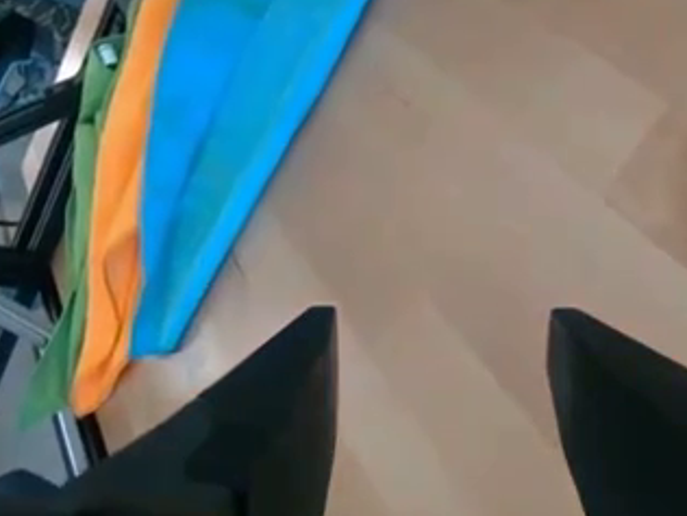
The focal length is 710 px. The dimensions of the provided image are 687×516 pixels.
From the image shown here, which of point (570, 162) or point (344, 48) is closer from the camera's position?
point (570, 162)

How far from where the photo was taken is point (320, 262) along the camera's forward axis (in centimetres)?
42.6

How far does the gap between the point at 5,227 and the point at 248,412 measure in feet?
2.722

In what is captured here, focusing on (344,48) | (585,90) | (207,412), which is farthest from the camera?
(344,48)

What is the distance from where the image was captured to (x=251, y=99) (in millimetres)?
496

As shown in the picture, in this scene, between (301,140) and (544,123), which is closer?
(544,123)

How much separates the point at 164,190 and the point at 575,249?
34.6cm

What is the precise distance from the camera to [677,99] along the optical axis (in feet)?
0.875

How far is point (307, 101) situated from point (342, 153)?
50 millimetres

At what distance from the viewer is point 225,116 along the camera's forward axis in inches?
20.62

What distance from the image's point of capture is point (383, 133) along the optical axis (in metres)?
0.397

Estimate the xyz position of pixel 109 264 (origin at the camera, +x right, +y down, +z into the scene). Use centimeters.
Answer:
(-18.6, 0.4, 57.4)

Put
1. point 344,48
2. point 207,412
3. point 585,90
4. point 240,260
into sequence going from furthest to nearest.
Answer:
point 240,260
point 344,48
point 585,90
point 207,412

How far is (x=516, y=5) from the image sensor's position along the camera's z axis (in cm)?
33.5

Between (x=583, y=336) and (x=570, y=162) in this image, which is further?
(x=570, y=162)

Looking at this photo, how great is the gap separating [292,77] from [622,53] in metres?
0.226

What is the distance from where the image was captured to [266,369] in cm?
8.1

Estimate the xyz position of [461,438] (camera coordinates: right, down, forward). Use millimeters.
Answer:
(56, 84, 329)

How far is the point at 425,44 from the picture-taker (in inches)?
14.99

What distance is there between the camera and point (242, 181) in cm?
47.8

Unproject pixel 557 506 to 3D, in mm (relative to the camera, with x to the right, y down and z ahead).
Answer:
(88, 102, 287)

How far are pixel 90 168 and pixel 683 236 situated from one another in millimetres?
551

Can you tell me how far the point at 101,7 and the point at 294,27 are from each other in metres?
0.403
